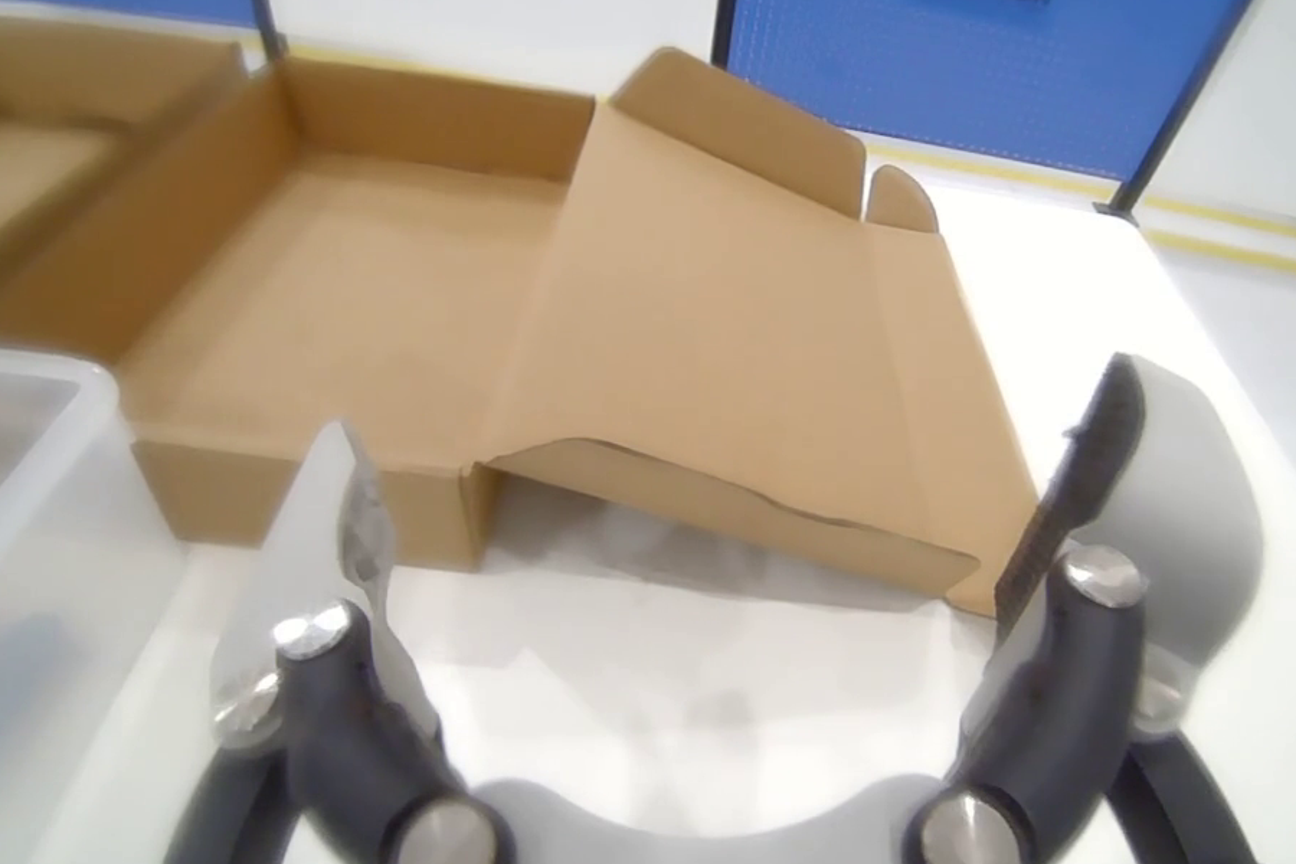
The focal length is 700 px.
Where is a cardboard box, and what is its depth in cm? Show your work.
Position in the image: (651, 300)
Edge pixels: (30, 263), (980, 344)
Size in the image = sqrt((980 - 30)**2 + (344 - 263)**2) = 953 px
Physical size ~ 49.2 cm
Distance = focal length * physical size / size in the image = 700 * 49.2 / 953 = 36.1 cm
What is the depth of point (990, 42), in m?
2.146
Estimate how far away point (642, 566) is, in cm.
30.1
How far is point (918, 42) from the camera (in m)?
2.156
